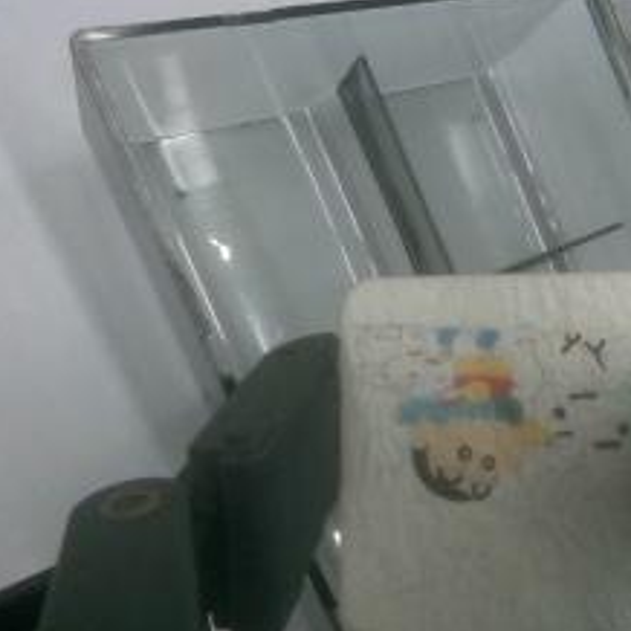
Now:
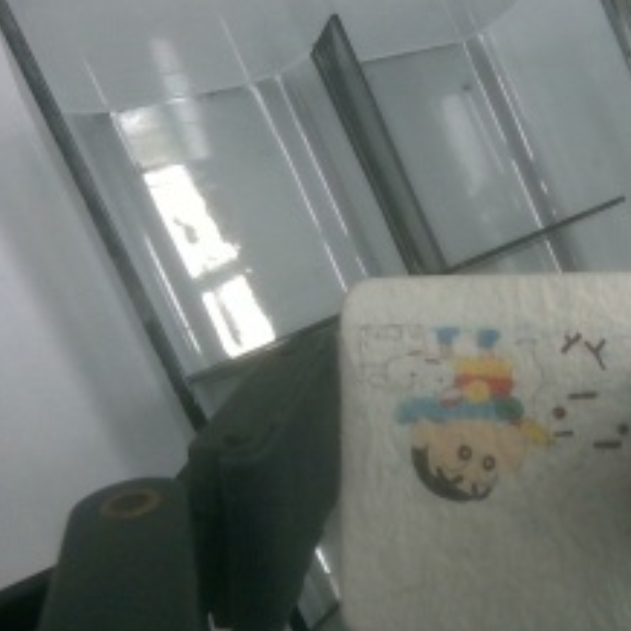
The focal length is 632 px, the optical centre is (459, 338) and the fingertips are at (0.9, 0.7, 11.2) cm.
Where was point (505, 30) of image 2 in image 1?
[512, 66]
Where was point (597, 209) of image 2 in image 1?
[596, 235]
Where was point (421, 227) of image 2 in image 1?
[437, 251]
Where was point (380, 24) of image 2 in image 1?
[401, 62]
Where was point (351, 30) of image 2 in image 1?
[376, 68]
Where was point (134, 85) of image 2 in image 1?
[182, 117]
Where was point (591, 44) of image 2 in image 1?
[592, 80]
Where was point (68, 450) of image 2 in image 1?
[112, 450]
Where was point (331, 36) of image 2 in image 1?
[357, 73]
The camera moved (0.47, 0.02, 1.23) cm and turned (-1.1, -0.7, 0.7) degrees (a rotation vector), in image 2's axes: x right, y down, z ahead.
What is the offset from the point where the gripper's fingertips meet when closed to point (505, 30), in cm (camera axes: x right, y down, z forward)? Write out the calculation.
Same point in image 1: (512, 66)
Lens distortion: small
Without the rotation = (512, 66) rotated by (1.1, 0.7, -0.7) degrees = (517, 51)
Shift in y = 51 - 30 = 21 px
Pixels from centre = 51 - 338 = -287 px
Depth = (focal length × move down - pixels from centre × move ahead) / shift = (632 × 0.02 - (-287) × 1.23) / 21 = (12.64 - (-353.01)) / 21 = 365.65 / 21 = 17.4 cm
Right of the camera = (x - centre x) × depth / focal length = (505 - 459) × 17.4 / 632 = 1.3 cm
Down from the camera = (y - centre y) × depth / focal length = (30 - 338) × 17.4 / 632 = -8.5 cm
From the fingertips = (right, down, depth) - fingertips = (1.3, -8.5, 17.4) - (0.9, 0.7, 11.2) = (0.4, -9.2, 6.2) cm
Between the fingers? no
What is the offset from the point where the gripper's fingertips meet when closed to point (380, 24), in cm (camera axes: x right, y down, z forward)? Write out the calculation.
Same point in image 1: (401, 62)
Lens distortion: small
Without the rotation = (401, 62) rotated by (1.1, 0.7, -0.7) degrees = (405, 48)
Shift in x = 405 - 380 = 25 px
Pixels from centre = 405 - 459 = -54 px
Depth = (focal length × move right - pixels from centre × move ahead) / shift = (632 × 0.47 - (-54) × 1.23) / 25 = (297.04 - (-66.42)) / 25 = 363.46 / 25 = 14.5 cm
Right of the camera = (x - centre x) × depth / focal length = (380 - 459) × 14.5 / 632 = -1.8 cm
Down from the camera = (y - centre y) × depth / focal length = (24 - 338) × 14.5 / 632 = -7.2 cm
From the fingertips = (right, down, depth) - fingertips = (-1.8, -7.2, 14.5) - (0.9, 0.7, 11.2) = (-2.7, -7.9, 3.3) cm
Between the fingers? no
